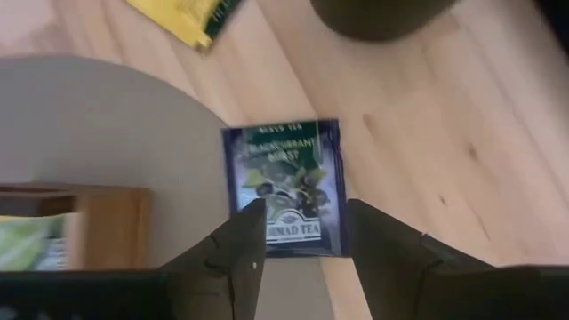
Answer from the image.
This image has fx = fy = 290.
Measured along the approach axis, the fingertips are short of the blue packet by 49mm.
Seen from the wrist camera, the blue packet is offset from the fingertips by 10mm to the left.
